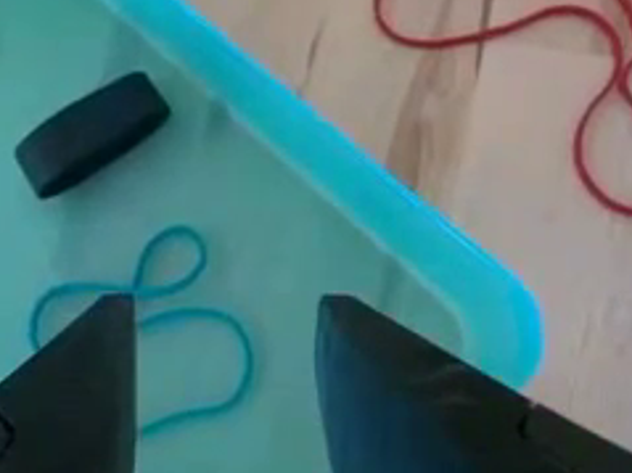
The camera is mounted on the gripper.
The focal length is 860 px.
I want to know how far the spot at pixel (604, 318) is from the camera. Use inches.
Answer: 11.2 in
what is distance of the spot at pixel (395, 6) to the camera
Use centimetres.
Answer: 30.6 cm
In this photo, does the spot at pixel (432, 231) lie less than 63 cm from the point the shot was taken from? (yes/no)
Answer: yes
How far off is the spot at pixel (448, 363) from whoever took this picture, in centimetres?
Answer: 8.9 cm
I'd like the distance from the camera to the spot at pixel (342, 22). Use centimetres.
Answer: 30.6 cm
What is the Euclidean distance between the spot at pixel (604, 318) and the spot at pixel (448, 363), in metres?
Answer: 0.209 m
